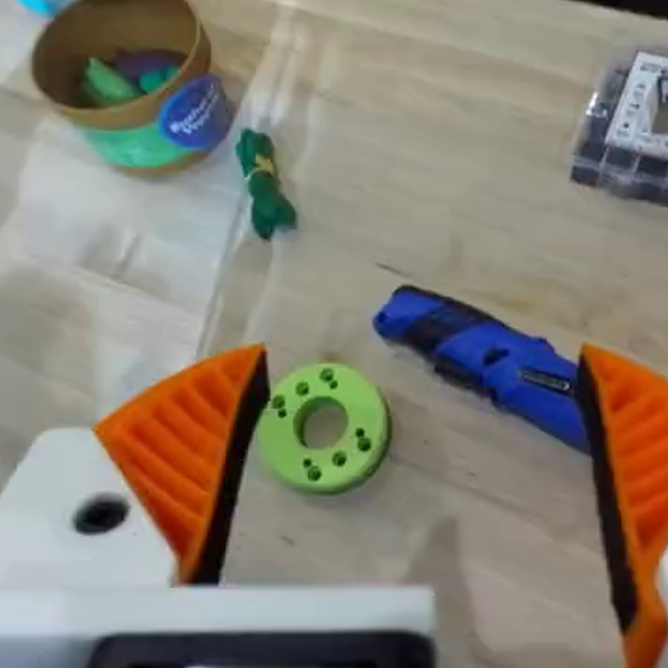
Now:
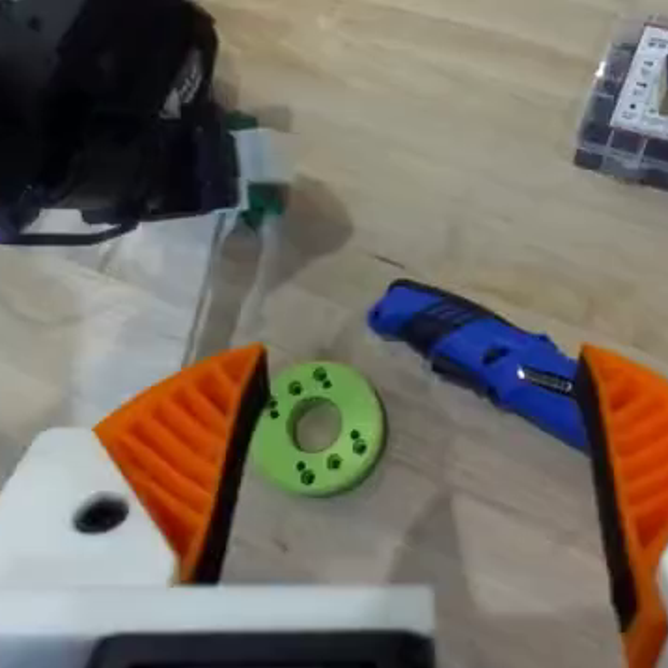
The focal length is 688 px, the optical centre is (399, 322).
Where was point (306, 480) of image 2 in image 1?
[313, 476]
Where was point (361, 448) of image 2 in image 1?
[365, 446]
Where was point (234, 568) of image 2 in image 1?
[235, 567]
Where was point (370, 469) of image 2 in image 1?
[375, 466]
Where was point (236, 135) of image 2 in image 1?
moved
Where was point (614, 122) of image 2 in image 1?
[609, 140]
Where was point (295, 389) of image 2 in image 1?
[303, 389]
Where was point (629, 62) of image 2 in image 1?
[623, 85]
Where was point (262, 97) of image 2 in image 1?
[269, 116]
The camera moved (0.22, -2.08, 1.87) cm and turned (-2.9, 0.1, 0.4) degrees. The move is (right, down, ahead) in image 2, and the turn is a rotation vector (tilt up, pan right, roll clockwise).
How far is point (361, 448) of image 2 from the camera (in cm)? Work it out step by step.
Match in image 1: (365, 446)
Lens distortion: small
Without the rotation = (365, 446) rotated by (2.9, -0.1, -0.4) degrees = (365, 411)
Shift in y = 411 - 448 = -37 px
Pixels from centre = 411 - 322 = 89 px
Depth = (focal length * move down - pixels from centre * move ahead) / shift = (688 * (-2.08) - 89 * 1.87) / (-37) = (-1431.04 - 166.43) / (-37) = -1597.47 / (-37) = 43.2 cm
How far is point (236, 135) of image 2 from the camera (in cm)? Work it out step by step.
Match in image 1: it moved, so can't triangulate
Estimated depth: about 42.5 cm
